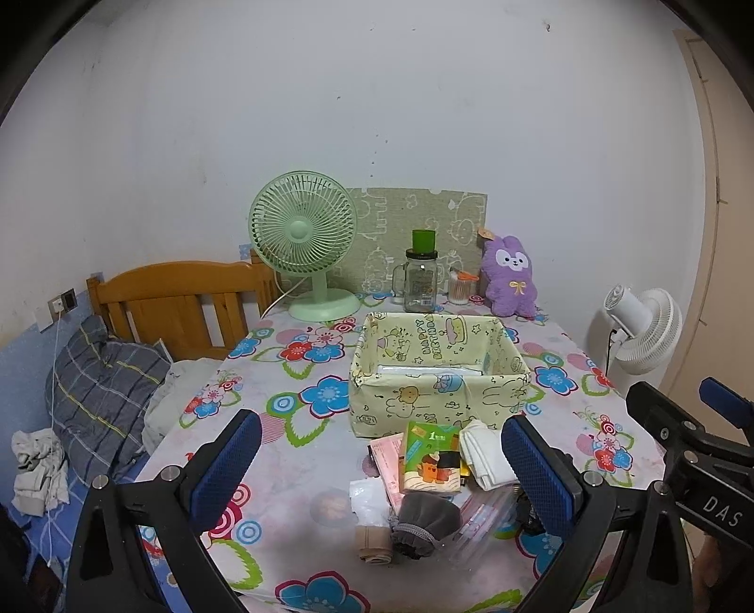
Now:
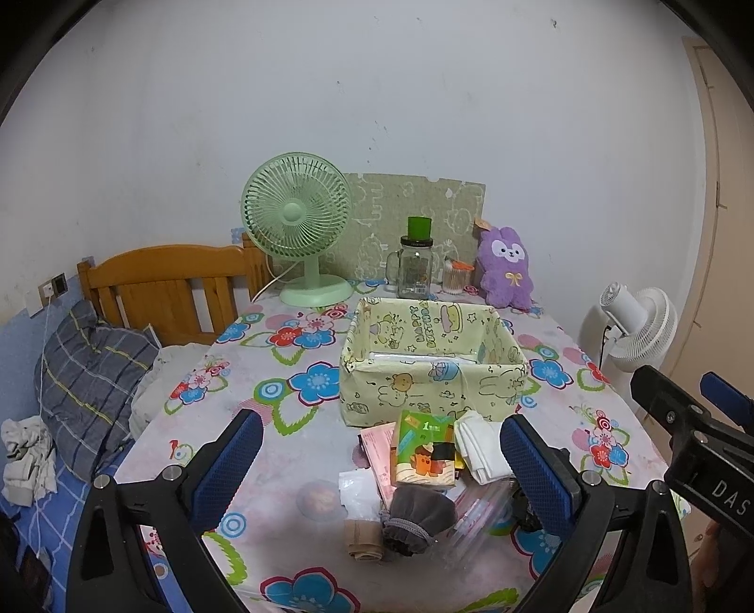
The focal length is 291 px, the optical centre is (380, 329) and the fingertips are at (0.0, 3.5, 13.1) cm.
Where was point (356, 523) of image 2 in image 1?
[367, 529]
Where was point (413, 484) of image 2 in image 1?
[421, 491]
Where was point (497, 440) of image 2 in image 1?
[500, 445]
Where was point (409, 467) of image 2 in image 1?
[416, 475]
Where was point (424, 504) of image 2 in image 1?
[430, 509]
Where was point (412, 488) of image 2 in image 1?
[419, 495]
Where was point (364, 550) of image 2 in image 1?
[374, 554]
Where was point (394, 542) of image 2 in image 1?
[402, 545]
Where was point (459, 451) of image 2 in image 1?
[464, 459]
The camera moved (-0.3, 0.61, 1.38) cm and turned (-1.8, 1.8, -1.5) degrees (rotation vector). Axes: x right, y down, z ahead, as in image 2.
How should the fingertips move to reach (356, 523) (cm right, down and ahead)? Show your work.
In image 1: (367, 529)
Lens distortion: too large to triangulate
Estimated depth ≈ 20.0 cm
Right of the camera ≈ -1.9 cm
Down from the camera ≈ 15.9 cm
From the fingertips = (right, down, depth) - fingertips = (-1.9, 15.9, 20.0) - (0.0, 3.5, 13.1) = (-1.9, 12.4, 6.9) cm
Would the fingertips close on that exact spot? no
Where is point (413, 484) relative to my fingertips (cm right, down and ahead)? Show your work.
In image 1: (421, 491)
Lens distortion: too large to triangulate
Estimated depth ≈ 21.7 cm
Right of the camera ≈ 2.8 cm
Down from the camera ≈ 12.9 cm
From the fingertips = (right, down, depth) - fingertips = (2.8, 12.9, 21.7) - (0.0, 3.5, 13.1) = (2.8, 9.4, 8.6) cm
Would the fingertips close on that exact spot? no
